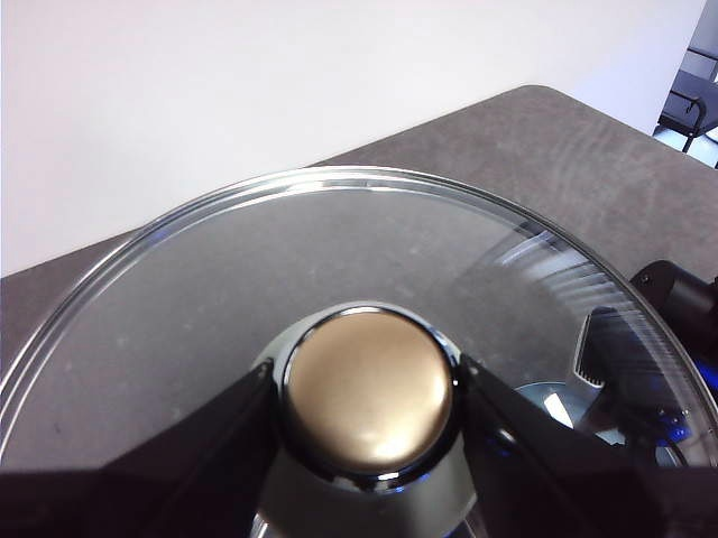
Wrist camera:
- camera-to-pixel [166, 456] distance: 8 cm
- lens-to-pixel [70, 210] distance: 71 cm
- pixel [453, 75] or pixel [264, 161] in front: pixel [264, 161]
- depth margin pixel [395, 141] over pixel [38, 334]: 81 cm
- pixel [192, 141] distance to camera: 76 cm
